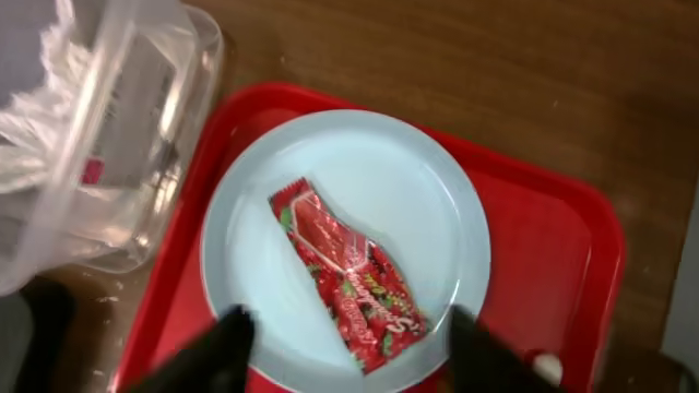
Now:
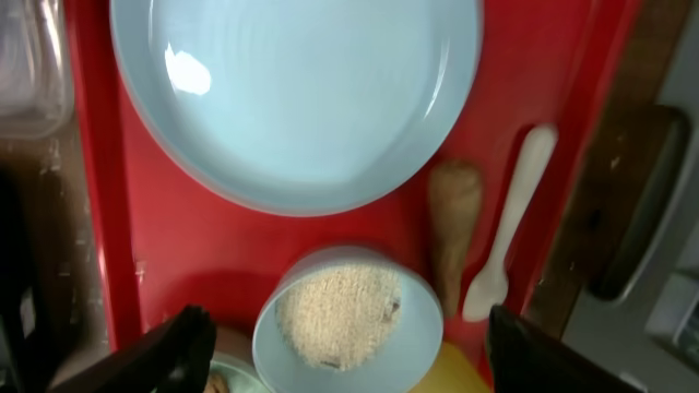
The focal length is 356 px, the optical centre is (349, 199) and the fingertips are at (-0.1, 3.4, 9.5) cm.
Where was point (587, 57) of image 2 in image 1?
[587, 298]
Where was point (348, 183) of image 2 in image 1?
[360, 373]
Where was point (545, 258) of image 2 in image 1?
out of view
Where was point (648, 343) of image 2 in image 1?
out of view
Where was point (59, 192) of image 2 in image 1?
[105, 320]
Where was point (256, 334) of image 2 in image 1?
out of view
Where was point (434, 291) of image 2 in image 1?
out of view
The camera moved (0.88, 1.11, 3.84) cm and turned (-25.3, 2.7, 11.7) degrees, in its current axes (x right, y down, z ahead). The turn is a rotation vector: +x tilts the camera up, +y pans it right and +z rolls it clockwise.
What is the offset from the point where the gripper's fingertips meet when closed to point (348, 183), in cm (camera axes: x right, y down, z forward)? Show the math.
Match in image 1: (360, 373)
Lens distortion: small
With the camera's turn undone = (360, 373) rotated by (25.3, -2.7, -11.7) degrees = (359, 201)
Shift in y = 201 - 183 = 18 px
Pixels from centre = 201 - 199 = 2 px
Depth = (focal length · move down - pixels from centre · move ahead) / shift = (356 · 1.11 - 2 · 3.84) / 18 = (395.16 - 7.68) / 18 = 387.48 / 18 = 21.5 cm
Right of the camera = (x - centre x) · depth / focal length = (348 - 349) · 21.5 / 356 = -0.1 cm
Down from the camera = (y - centre y) · depth / focal length = (183 - 199) · 21.5 / 356 = -1.0 cm
From the fingertips = (right, down, depth) - fingertips = (-0.1, -1.0, 21.5) - (-0.1, 3.4, 9.5) = (0.0, -4.4, 12.0) cm
Between the fingers? no
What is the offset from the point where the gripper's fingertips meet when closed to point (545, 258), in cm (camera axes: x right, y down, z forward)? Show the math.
Match in image 1: out of view, so can't triangulate
Depth ≈ 25.7 cm
Right of the camera ≈ 14.3 cm
Down from the camera ≈ 4.3 cm
From the fingertips = (right, down, depth) - fingertips = (14.3, 4.3, 25.7) - (-0.1, 3.4, 9.5) = (14.4, 0.9, 16.2) cm
Between the fingers? no
